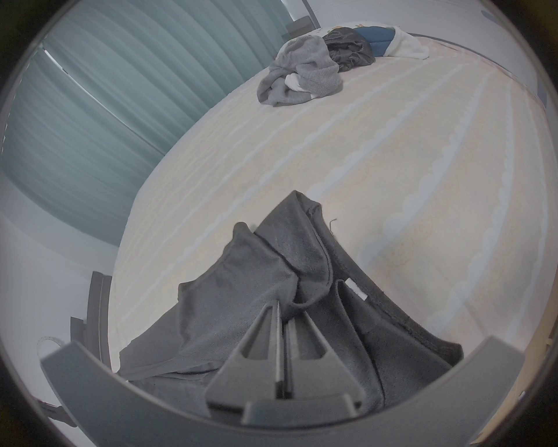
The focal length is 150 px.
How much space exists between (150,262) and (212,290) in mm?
265

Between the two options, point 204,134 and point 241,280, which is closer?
point 241,280

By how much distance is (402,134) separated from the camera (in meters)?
0.131

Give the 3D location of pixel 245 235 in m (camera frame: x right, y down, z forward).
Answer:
(-0.035, 0.012, 0.154)

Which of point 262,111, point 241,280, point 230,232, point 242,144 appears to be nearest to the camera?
point 241,280

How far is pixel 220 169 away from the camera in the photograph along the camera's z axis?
278mm

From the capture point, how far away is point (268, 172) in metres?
0.203

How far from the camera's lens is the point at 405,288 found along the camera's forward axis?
0.085 m

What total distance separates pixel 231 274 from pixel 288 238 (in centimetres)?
7.7

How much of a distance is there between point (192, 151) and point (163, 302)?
0.501 m

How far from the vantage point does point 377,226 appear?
0.373 feet

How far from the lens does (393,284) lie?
0.091m

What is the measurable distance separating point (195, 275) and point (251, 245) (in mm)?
107

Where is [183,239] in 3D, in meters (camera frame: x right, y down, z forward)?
(-0.171, 0.029, 0.242)

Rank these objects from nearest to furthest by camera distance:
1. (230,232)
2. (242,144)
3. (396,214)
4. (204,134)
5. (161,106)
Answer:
(396,214) < (230,232) < (242,144) < (204,134) < (161,106)

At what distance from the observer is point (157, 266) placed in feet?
0.858

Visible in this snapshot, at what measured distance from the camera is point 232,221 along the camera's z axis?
196 mm

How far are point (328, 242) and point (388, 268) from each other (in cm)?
5.2

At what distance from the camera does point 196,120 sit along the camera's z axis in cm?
107.8

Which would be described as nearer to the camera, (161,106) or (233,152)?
(233,152)

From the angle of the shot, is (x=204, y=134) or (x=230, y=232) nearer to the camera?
(x=230, y=232)

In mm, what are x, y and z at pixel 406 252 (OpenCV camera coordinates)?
(99, 22, 95)

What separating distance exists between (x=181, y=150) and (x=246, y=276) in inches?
30.26
